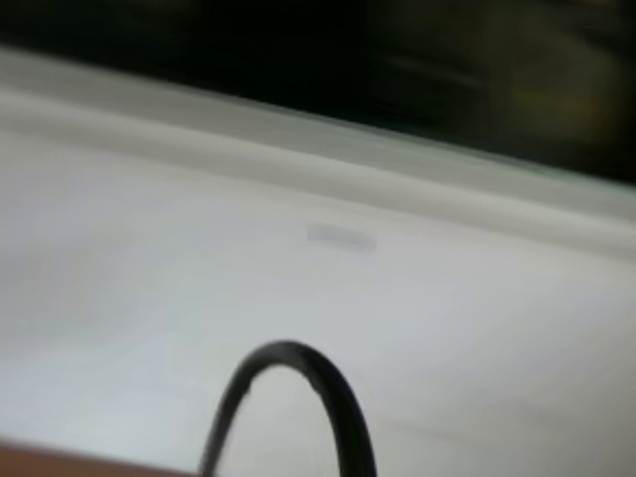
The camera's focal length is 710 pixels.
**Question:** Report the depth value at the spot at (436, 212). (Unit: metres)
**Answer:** 0.494 m

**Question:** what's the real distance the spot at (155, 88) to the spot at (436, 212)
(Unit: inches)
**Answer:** 8.4 in

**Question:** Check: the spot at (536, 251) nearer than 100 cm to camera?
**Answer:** yes

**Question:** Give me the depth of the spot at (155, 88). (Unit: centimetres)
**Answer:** 50.7 cm

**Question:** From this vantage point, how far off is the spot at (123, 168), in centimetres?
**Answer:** 49.7 cm

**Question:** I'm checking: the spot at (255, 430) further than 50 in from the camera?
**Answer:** no

